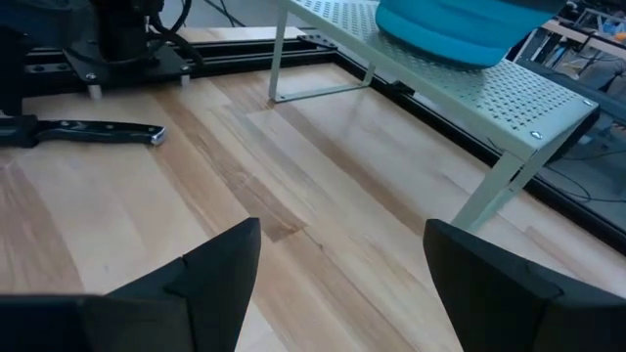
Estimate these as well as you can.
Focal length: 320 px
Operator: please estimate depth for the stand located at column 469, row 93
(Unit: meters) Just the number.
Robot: 0.275
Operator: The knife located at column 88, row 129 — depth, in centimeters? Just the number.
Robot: 30.4
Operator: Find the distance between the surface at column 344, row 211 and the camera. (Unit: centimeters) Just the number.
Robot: 32.4
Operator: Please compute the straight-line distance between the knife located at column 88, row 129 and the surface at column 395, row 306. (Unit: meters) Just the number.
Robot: 0.325
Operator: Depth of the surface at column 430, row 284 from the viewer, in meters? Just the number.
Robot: 0.282
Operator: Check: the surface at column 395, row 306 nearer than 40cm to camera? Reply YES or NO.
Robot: YES
